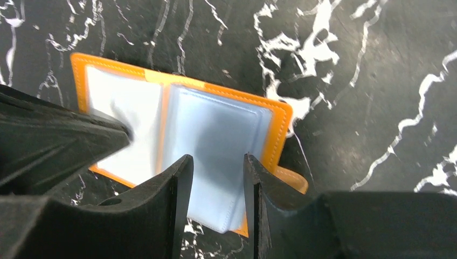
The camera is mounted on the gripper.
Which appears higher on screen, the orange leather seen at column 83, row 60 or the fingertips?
The orange leather seen at column 83, row 60.

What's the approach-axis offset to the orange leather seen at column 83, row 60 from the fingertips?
6.7 centimeters.

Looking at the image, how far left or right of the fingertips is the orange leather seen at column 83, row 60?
9.8 centimeters to the left.

